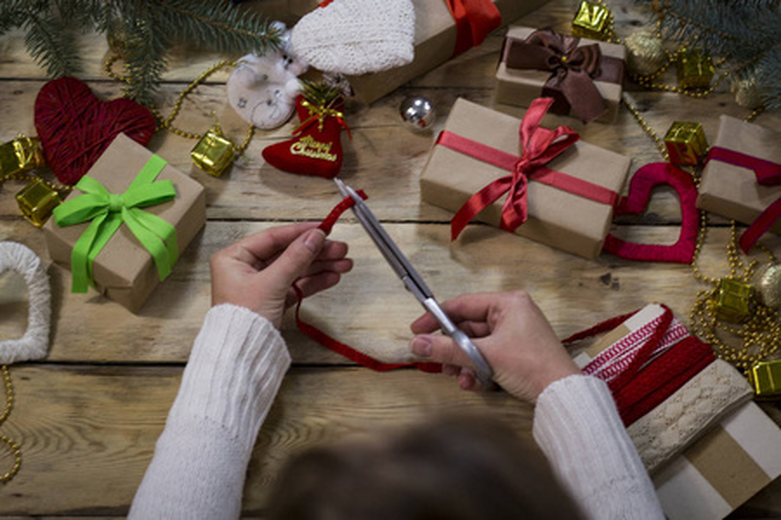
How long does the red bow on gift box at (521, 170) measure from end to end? Approximately 13.4 cm.
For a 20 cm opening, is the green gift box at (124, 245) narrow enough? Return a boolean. True
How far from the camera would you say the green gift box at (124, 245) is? Approximately 97.9 cm.
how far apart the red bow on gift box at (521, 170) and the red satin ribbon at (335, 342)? Approximately 22.0 cm.
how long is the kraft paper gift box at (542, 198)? Approximately 16.5 cm.
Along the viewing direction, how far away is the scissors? Approximately 92.9 cm.
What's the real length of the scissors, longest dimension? Approximately 21.0 cm.
